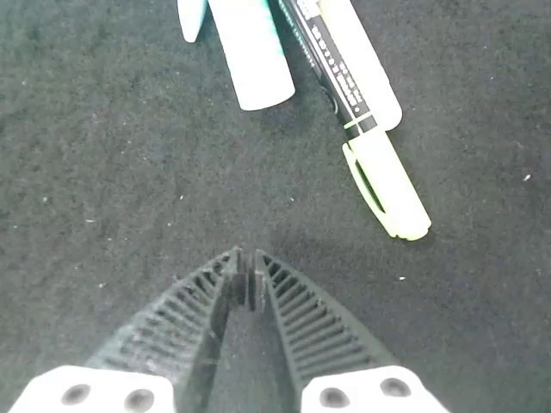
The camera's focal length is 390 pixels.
The vector from the spot at pixel (27,249) to the highlighter at pixel (379,184) has a length of 130mm.
Between the spot at pixel (222,264) and the spot at pixel (492,95), the object deeper in the scene is the spot at pixel (492,95).
The highlighter at pixel (379,184) appears at a camera distance of 134mm.
The distance between the camera and the spot at pixel (338,268) comes out to 141mm.
The distance between the lens and the spot at pixel (27,249) is 146mm.
Of the spot at pixel (287,40) and the spot at pixel (176,318), the one with the larger depth is the spot at pixel (287,40).
From where the picture was taken, the spot at pixel (251,323) is about 139mm away.
